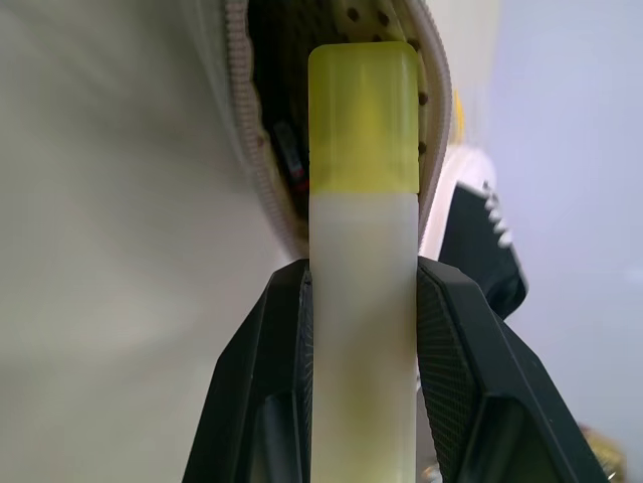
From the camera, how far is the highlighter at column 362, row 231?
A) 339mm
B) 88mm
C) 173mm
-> B
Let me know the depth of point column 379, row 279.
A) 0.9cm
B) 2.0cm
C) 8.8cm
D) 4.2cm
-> C
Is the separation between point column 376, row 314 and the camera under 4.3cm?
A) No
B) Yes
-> A
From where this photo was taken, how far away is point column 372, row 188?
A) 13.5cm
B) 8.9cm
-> B
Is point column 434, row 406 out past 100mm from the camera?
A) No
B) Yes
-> A
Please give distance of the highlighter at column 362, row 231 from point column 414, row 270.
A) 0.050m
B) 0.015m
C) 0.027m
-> B
